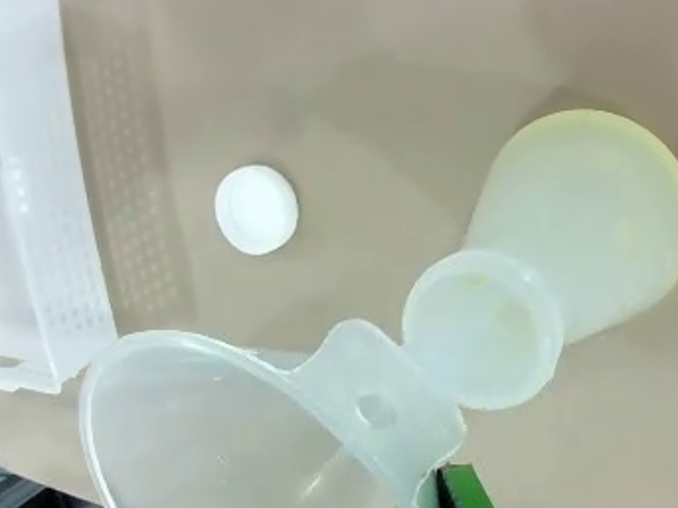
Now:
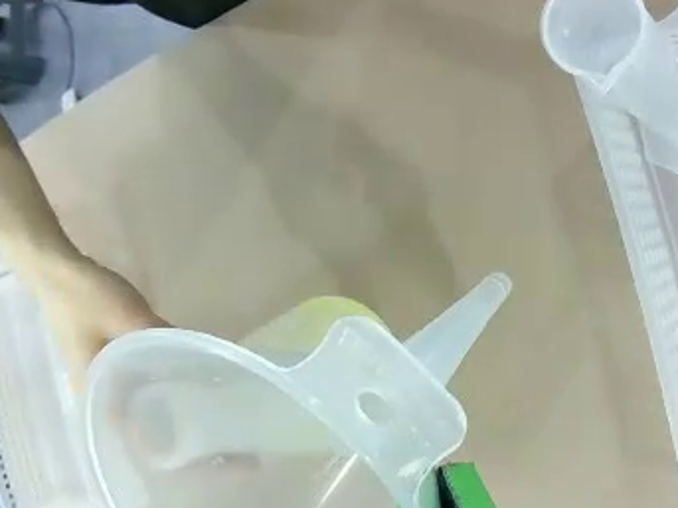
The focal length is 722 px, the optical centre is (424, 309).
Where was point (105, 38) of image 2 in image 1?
out of view
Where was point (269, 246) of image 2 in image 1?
[357, 0]
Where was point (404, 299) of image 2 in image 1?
[573, 107]
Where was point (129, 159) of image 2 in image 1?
out of view
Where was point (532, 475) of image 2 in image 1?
out of view
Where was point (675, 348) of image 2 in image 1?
out of view
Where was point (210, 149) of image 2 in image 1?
out of view
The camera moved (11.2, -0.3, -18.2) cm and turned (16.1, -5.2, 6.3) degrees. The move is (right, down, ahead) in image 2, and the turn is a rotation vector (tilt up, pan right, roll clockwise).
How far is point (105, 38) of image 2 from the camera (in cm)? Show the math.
In image 1: out of view, so can't triangulate
Depth ≈ 192.6 cm
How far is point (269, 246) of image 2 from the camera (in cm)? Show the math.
In image 1: (357, 0)
Lens distortion: too large to triangulate
Depth ≈ 57.8 cm
